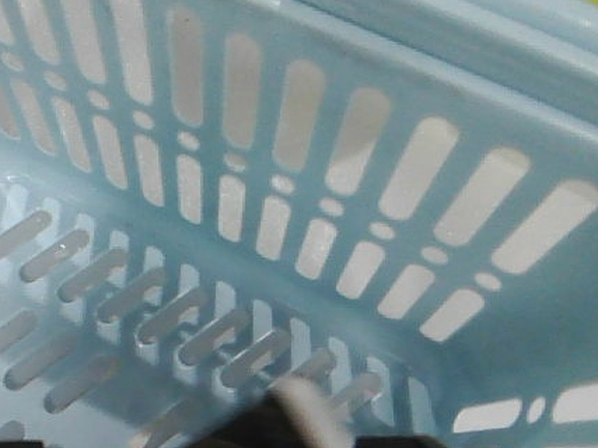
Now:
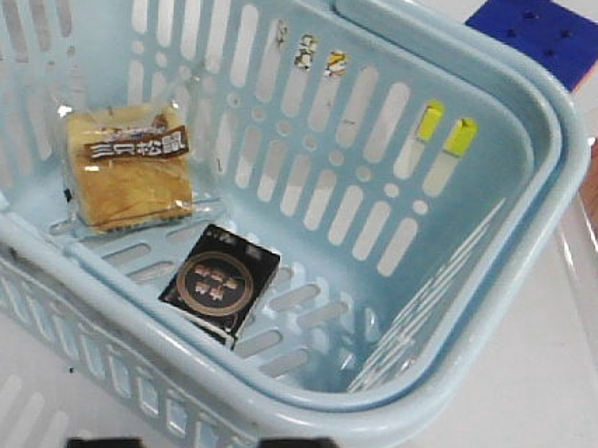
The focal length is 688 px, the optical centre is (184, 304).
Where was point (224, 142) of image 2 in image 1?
[150, 169]
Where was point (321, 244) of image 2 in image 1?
[327, 294]
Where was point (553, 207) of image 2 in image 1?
out of view
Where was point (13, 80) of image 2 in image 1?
out of view
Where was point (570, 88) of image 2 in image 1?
out of view
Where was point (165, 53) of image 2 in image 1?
[17, 52]
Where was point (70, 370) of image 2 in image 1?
out of view
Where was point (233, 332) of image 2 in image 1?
out of view
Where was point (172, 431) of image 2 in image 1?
out of view
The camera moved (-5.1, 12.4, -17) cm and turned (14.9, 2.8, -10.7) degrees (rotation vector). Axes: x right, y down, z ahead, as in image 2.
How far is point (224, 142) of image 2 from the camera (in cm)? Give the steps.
Same point in image 1: (150, 169)
Lens distortion: small
Corrected for the turn = (150, 169) rotated by (-14.9, -2.8, 10.7) degrees = (126, 342)
Disparity in y = 342 - 142 = 200 px
Pixels from centre = 342 - 304 = 38 px
Depth = (focal length * move down - pixels from centre * move ahead) / disparity = (688 * 12.4 - 38 * (-17)) / 200 = (8531.2 - (-646)) / 200 = 9177.2 / 200 = 45.9 cm
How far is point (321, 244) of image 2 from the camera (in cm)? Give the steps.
Same point in image 1: (327, 294)
Lens distortion: small
Corrected for the turn = (327, 294) rotated by (-14.9, -2.8, 10.7) degrees = (279, 499)
Disparity in y = 499 - 244 = 255 px
Pixels from centre = 499 - 304 = 195 px
Depth = (focal length * move down - pixels from centre * move ahead) / disparity = (688 * 12.4 - 195 * (-17)) / 255 = (8531.2 - (-3315)) / 255 = 11846.2 / 255 = 46.5 cm
